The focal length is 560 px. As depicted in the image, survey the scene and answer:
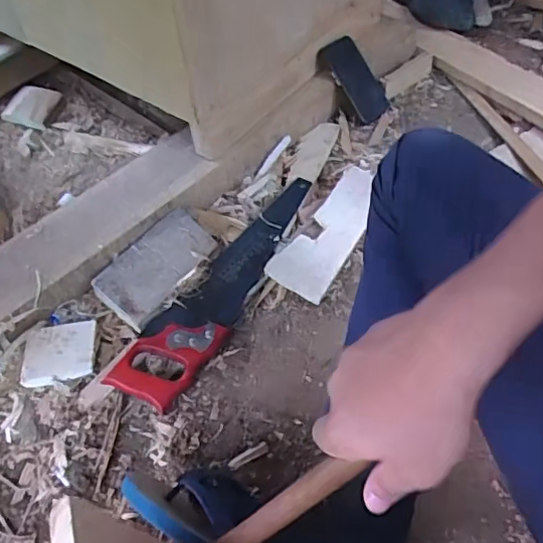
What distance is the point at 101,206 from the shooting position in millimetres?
827

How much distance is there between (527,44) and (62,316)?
99.6 cm

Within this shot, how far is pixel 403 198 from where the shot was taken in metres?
0.498

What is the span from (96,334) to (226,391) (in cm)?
19.3

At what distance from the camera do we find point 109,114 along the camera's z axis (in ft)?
3.500

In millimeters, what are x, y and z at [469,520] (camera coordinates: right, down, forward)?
(208, 262, 594)

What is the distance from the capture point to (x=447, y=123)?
3.239ft

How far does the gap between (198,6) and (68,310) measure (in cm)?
43.8

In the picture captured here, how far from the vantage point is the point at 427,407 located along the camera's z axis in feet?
0.900

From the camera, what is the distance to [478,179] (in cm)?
48.1

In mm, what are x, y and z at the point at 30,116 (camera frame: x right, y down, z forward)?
(-452, -292, 1059)

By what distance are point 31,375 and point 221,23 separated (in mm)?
530

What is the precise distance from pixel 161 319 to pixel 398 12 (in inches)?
32.34

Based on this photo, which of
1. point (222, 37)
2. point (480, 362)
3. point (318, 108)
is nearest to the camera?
point (480, 362)

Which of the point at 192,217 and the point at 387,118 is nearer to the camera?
the point at 192,217

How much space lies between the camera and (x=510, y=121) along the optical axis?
37.72 inches

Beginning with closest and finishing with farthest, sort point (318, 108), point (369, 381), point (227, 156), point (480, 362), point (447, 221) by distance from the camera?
point (480, 362)
point (369, 381)
point (447, 221)
point (227, 156)
point (318, 108)

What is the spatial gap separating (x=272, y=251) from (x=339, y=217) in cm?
11.1

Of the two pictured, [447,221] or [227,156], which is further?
[227,156]

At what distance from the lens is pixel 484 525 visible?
58.9cm

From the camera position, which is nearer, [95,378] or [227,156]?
[95,378]

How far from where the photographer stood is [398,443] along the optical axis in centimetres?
28.6

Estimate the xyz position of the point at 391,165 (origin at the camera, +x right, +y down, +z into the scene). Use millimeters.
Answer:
(111, -98, 519)
